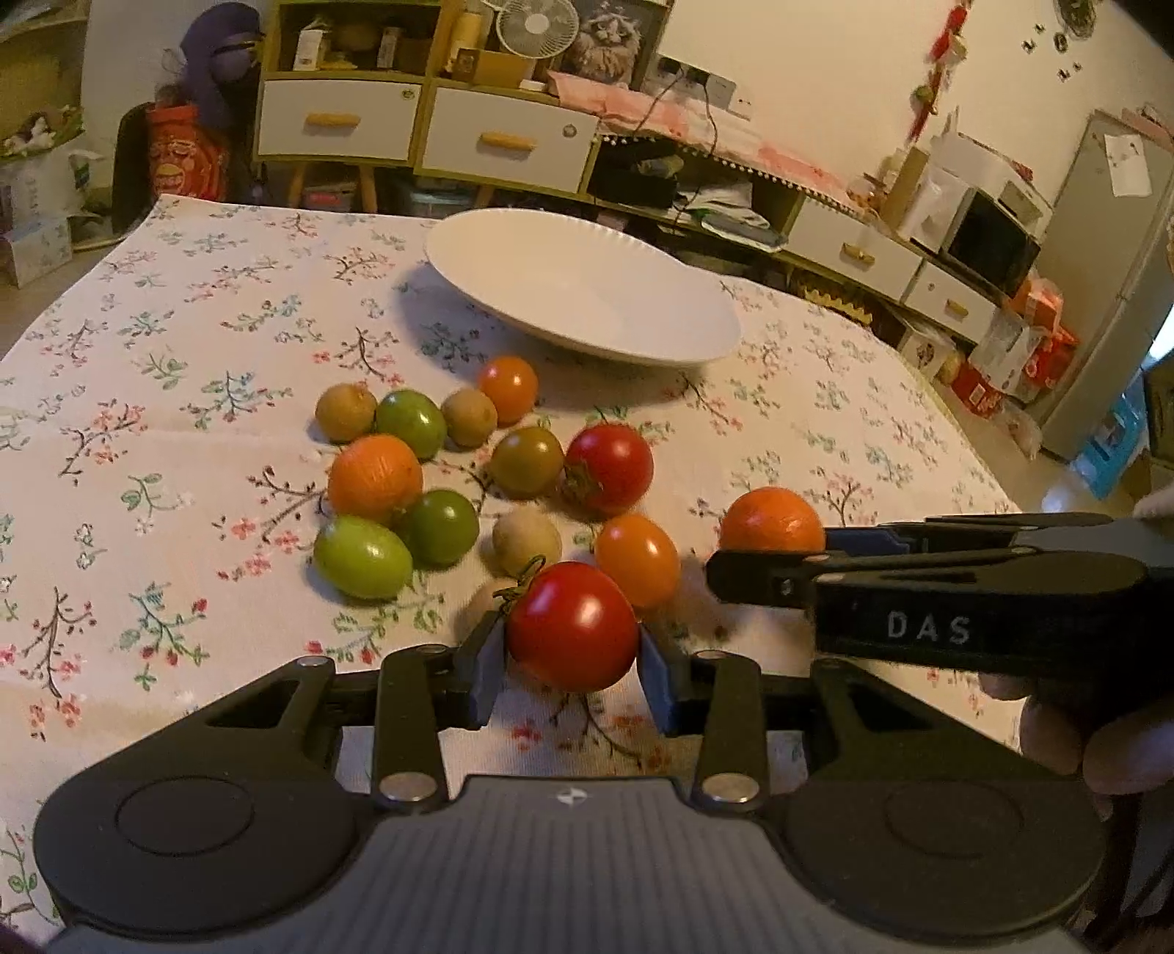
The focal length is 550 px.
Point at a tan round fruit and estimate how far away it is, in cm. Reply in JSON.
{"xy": [470, 415], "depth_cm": 23.6}
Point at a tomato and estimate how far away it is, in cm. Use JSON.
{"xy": [572, 630], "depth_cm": 13.5}
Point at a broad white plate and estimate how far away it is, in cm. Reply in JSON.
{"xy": [585, 286], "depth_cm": 37.7}
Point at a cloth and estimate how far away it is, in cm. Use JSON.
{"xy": [165, 465], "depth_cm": 18.9}
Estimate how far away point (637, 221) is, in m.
1.20
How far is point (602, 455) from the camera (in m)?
0.22
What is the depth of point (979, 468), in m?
0.40
